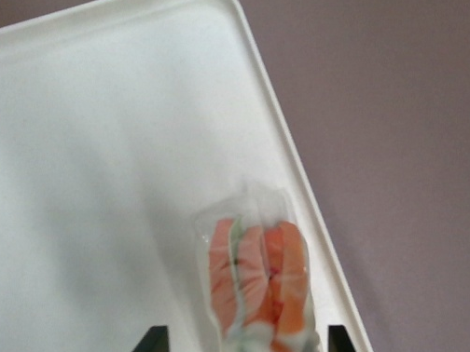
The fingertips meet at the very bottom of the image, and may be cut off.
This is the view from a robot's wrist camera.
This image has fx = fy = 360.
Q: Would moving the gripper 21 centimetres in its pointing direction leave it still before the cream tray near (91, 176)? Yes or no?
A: no
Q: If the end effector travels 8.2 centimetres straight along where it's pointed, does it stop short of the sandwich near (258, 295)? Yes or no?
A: no
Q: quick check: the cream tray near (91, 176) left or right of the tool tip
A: left
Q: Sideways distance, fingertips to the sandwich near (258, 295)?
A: 0.2 centimetres right
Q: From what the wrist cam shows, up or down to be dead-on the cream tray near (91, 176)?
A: up
